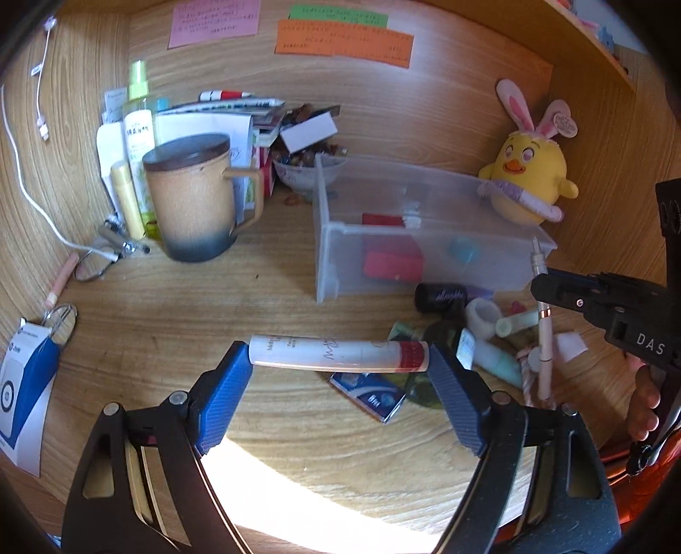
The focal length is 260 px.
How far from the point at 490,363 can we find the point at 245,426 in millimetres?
188

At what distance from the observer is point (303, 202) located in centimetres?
35.4

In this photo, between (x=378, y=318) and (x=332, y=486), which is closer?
(x=332, y=486)

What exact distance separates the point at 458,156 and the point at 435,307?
0.366 metres

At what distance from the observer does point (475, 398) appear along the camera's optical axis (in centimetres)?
7.1

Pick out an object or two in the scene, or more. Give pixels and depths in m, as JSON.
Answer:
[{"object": "blue packet", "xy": [367, 393], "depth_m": 0.161}, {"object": "yellow plush chick", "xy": [528, 174], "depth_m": 0.321}, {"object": "green tube", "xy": [496, 356], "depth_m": 0.181}, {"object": "black tube", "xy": [440, 295], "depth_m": 0.212}, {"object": "bin", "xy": [340, 238], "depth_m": 0.183}, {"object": "pen", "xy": [544, 341], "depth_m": 0.144}]

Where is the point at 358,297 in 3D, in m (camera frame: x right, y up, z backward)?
(0.016, -0.019, -0.235)

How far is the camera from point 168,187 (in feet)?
0.582

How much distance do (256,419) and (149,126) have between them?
0.940ft

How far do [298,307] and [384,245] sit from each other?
8.8cm

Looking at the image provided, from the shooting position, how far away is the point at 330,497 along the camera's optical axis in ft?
0.369

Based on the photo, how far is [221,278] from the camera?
23.3 cm

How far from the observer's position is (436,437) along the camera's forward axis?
0.145m

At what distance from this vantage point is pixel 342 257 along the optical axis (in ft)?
0.646

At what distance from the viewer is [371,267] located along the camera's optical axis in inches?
8.27

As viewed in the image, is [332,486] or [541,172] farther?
[541,172]

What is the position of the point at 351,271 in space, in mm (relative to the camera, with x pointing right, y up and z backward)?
(9, 4, -210)

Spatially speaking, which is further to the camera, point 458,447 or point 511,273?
point 511,273
